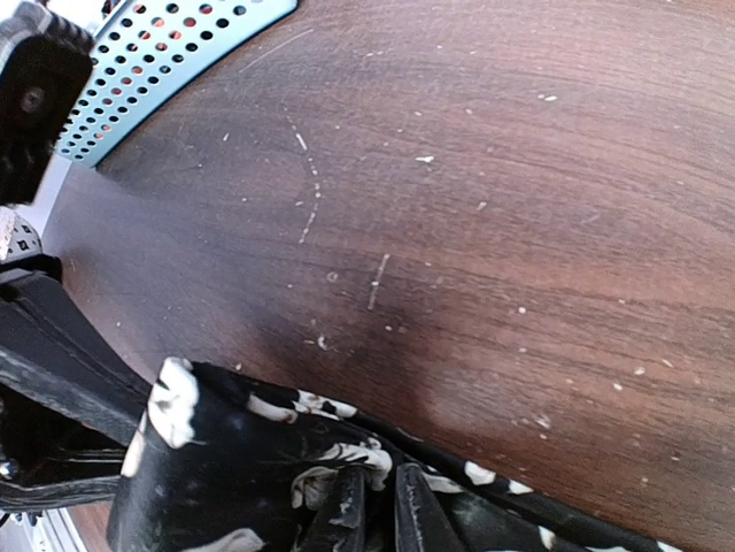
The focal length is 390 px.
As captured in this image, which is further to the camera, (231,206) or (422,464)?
(231,206)

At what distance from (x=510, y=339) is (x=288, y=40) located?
0.20m

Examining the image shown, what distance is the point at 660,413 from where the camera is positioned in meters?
0.07

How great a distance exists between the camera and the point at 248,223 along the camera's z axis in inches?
6.33

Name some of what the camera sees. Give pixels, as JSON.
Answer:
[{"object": "speckled tie", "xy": [258, 443]}]

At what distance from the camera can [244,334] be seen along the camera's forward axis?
0.474ft

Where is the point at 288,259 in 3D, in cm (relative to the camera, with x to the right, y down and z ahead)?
(-3.1, -0.5, 14.3)

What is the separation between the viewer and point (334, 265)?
0.13m

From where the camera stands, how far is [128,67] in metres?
0.21

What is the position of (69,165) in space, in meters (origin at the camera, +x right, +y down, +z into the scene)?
(-0.391, -0.140, 0.384)

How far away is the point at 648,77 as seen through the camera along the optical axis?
96 mm

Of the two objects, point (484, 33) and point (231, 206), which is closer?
point (484, 33)

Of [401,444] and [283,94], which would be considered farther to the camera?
[283,94]

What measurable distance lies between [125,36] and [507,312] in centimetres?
27.0

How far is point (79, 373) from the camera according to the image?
7.5cm

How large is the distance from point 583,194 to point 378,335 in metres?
0.07

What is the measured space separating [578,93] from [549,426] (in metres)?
0.10

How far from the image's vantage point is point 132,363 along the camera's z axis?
7.08 inches
